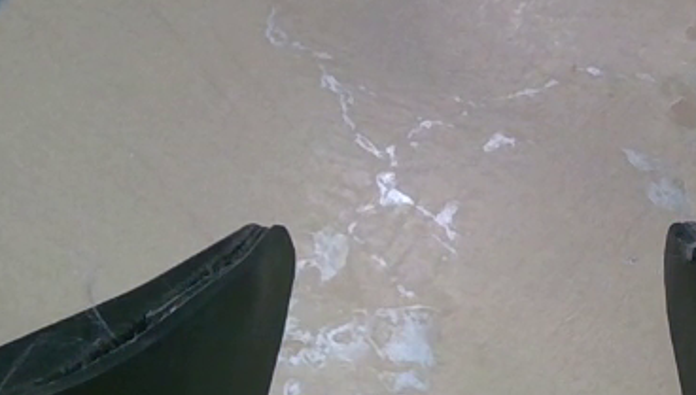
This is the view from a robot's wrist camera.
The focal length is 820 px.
Q: Which is farther out, the surface at (106, 312) or the surface at (628, 259)?
A: the surface at (628, 259)
Q: camera to the surface at (445, 282) distance pls
A: 334 mm
Q: Who's closer to the camera, the surface at (23, 284) or the surface at (38, 344)?
A: the surface at (38, 344)
Q: Find the depth of the surface at (195, 341).
A: 111 mm
Q: Tell me the distance from the camera to the surface at (560, 352).
A: 322 mm
Q: What distance separates the surface at (628, 259) from the surface at (23, 284)?
A: 245 mm
